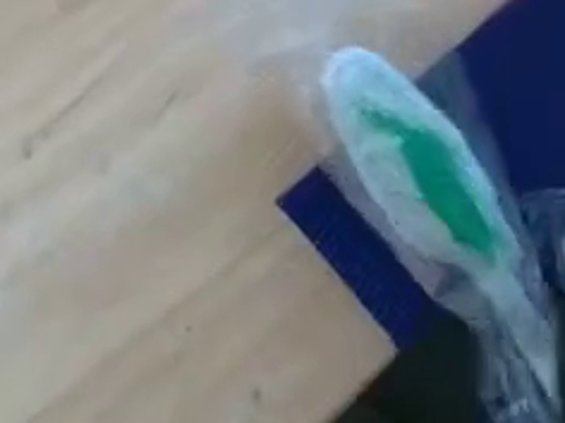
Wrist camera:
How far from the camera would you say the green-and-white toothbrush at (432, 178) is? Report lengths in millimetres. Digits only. 109
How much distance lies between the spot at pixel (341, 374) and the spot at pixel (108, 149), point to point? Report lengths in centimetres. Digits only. 5.3
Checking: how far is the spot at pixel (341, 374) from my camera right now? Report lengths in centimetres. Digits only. 13.3
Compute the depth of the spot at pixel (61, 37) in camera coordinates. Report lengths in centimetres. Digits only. 13.1
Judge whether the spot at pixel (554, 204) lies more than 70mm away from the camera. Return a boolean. true
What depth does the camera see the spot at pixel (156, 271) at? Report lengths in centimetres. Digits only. 13.4
